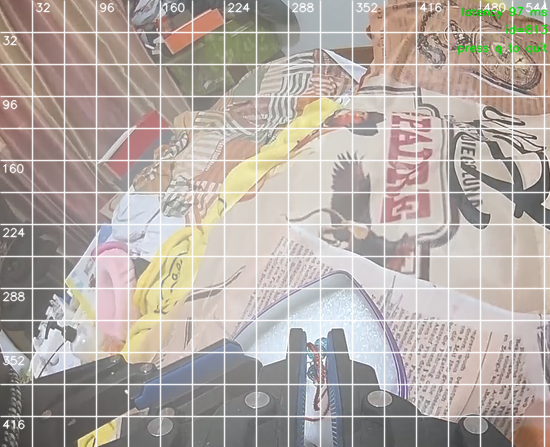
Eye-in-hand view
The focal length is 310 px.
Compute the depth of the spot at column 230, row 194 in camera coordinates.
About 0.423 m.
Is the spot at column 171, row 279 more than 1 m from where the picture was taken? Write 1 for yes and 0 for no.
0
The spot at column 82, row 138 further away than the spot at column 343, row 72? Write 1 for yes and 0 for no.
1
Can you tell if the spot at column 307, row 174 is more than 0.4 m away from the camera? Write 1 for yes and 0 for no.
0
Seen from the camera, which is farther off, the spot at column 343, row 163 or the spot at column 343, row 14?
The spot at column 343, row 14.
